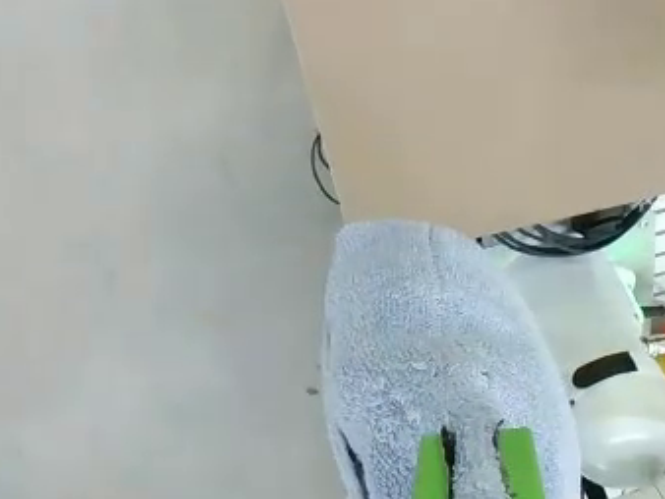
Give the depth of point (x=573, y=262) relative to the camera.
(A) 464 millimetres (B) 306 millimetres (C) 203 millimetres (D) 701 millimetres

(D) 701 millimetres

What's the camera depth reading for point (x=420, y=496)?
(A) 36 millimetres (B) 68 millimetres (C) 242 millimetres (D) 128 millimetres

(D) 128 millimetres

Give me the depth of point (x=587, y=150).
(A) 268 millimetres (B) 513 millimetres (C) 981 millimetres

(B) 513 millimetres

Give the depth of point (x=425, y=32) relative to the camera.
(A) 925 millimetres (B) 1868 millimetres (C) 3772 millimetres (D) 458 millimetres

(D) 458 millimetres

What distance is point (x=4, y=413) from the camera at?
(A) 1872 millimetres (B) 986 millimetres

(A) 1872 millimetres

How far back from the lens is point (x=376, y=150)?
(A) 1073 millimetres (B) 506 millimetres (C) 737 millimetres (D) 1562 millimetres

(B) 506 millimetres

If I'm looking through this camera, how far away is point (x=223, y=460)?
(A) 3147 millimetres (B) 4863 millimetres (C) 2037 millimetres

(C) 2037 millimetres

